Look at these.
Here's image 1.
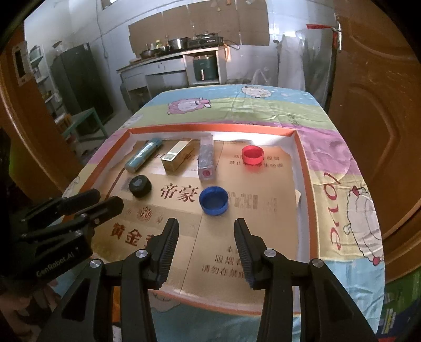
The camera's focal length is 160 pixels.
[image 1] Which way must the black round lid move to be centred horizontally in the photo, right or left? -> right
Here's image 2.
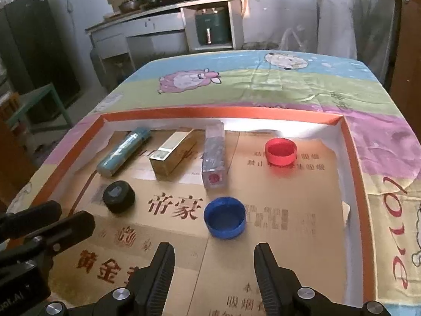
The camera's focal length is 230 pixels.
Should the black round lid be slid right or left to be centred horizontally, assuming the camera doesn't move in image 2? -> right
